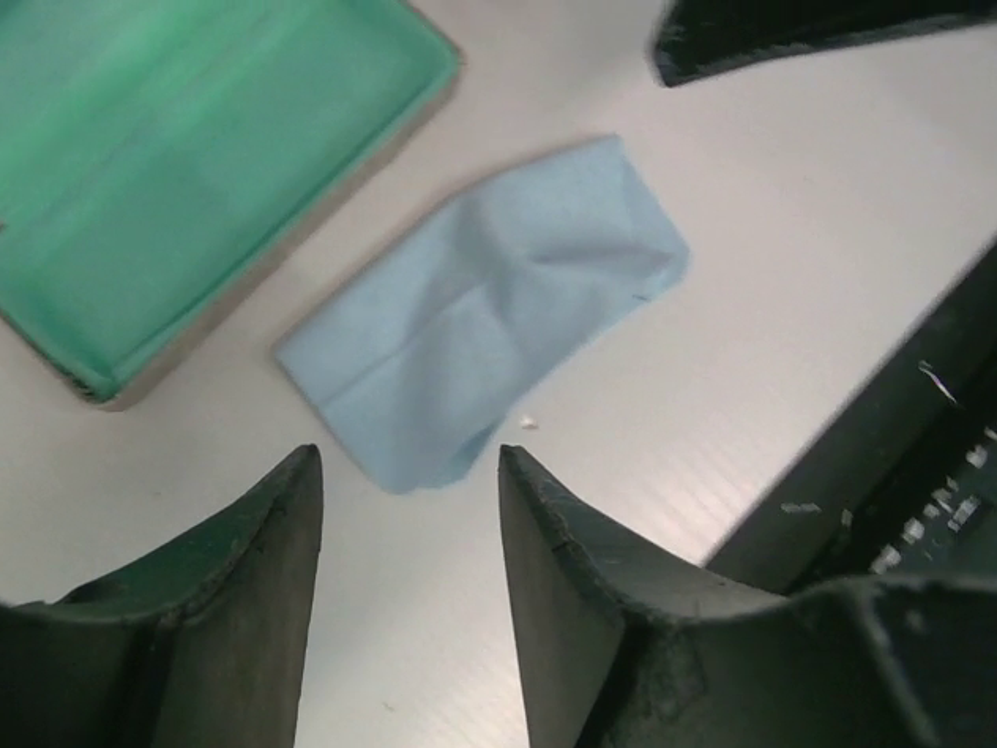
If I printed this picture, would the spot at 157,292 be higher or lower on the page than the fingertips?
higher
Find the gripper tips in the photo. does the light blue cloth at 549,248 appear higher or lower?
higher
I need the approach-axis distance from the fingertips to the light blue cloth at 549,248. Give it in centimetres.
approx. 9.3cm
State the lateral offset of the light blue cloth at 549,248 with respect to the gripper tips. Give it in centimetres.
4.5cm right
